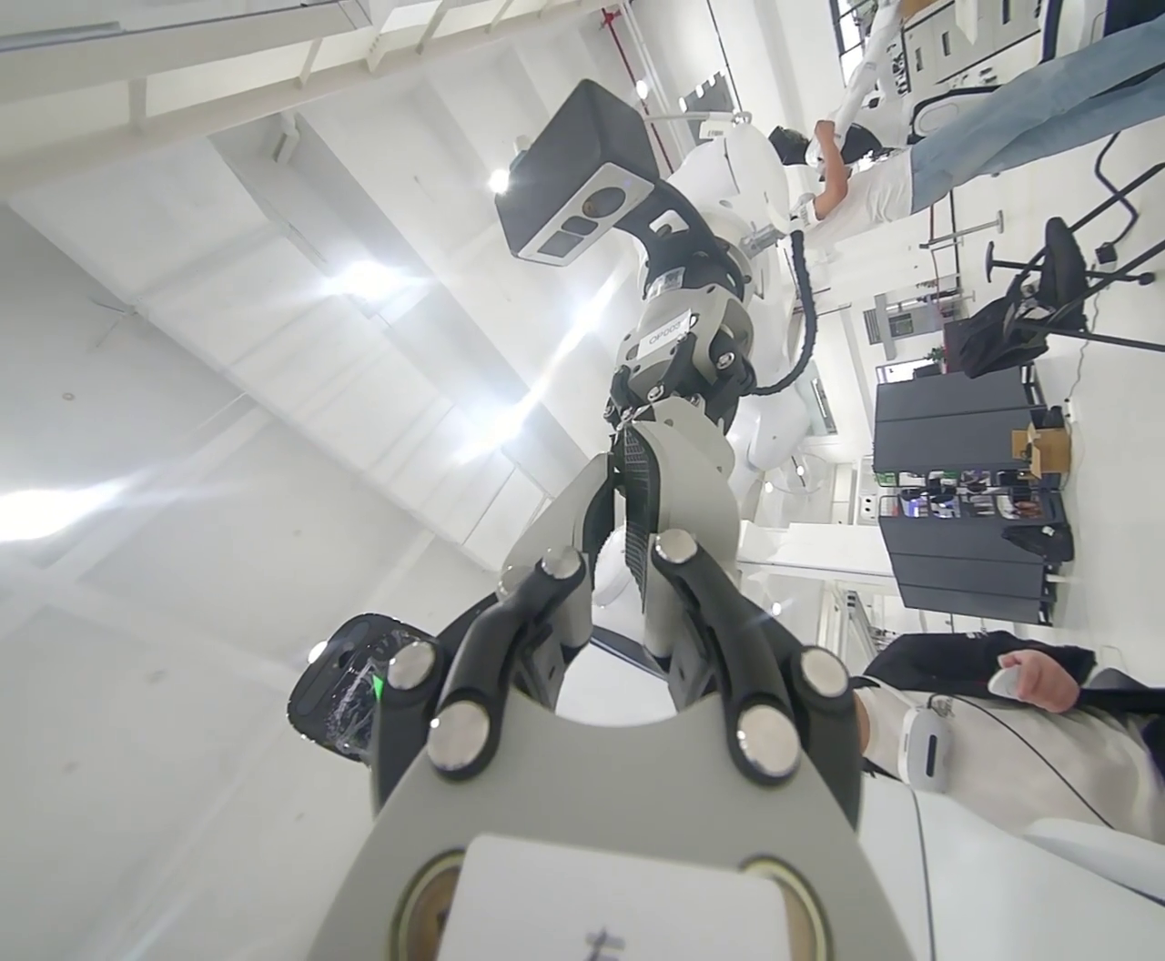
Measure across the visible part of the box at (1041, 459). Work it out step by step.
True size ≈ 40.2 cm
Edge pixels: (1041, 429), (1041, 476)
Size in pixels = 476 − 429 = 47 px
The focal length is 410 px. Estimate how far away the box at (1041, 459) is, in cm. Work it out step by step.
Distance from the camera = focal length × true size ÷ size in pixels = 410 × 40.2 ÷ 47 = 350.7 cm
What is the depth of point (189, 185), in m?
3.335
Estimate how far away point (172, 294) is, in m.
3.295
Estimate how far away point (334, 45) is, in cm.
372.7
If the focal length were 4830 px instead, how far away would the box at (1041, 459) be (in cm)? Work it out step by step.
Distance from the camera = focal length × true size ÷ size in pixels = 4830 × 40.2 ÷ 47 = 4131.2 cm
